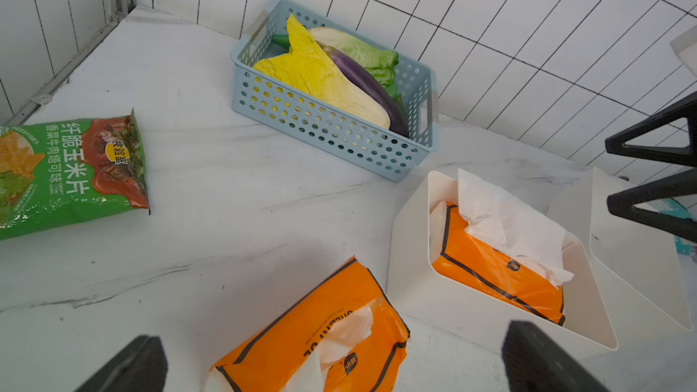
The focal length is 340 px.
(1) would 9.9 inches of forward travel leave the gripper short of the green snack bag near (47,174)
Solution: No
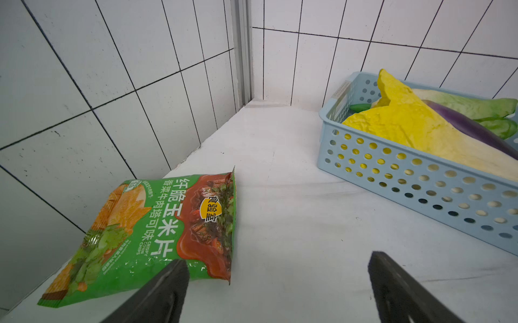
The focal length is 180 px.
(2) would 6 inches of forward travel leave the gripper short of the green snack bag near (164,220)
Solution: No
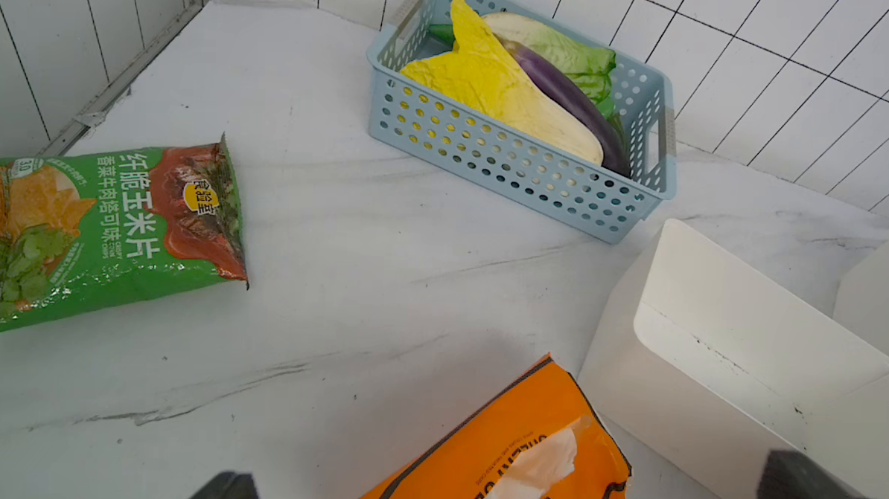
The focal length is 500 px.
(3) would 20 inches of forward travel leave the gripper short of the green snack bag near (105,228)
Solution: No
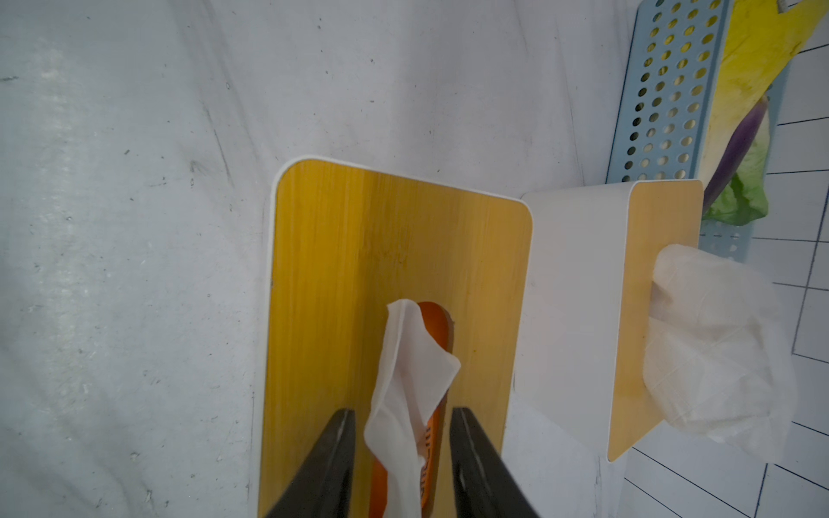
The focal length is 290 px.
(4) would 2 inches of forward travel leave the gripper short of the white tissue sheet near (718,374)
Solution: Yes
